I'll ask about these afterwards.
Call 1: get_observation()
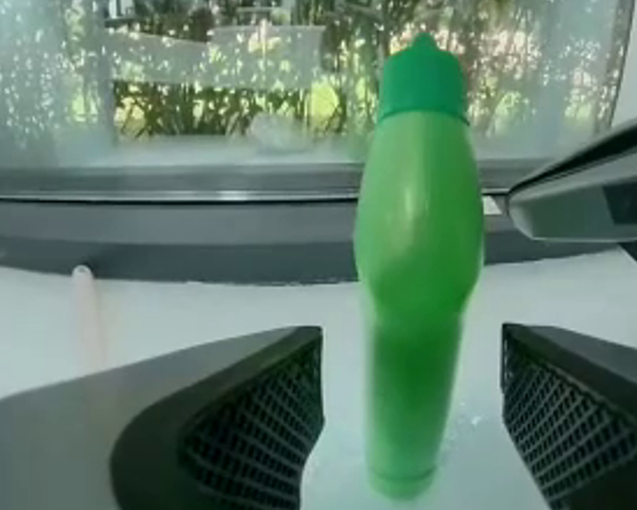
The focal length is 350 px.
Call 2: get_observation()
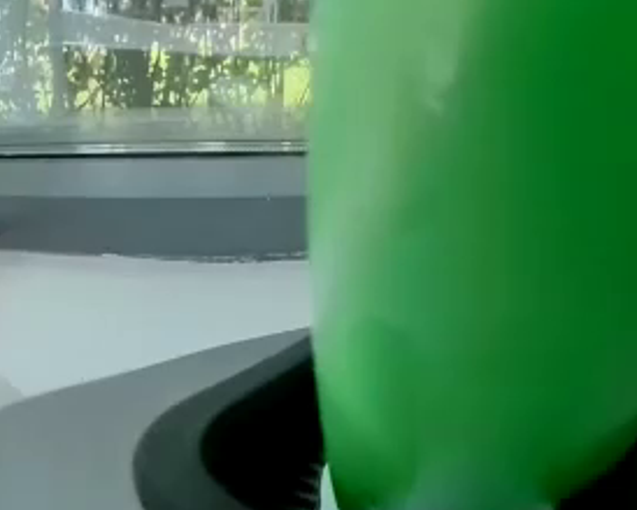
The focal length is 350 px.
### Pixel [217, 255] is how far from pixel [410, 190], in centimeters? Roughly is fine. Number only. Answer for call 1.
31

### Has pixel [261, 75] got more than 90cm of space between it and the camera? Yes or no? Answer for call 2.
No

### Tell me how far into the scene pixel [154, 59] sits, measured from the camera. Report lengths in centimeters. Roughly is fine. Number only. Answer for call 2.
35

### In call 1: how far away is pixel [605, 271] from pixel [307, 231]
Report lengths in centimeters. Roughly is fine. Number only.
35

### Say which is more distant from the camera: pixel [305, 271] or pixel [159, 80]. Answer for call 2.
pixel [159, 80]

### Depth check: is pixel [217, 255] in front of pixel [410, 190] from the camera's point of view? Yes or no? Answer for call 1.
No

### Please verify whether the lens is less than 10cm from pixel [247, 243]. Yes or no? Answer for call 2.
No

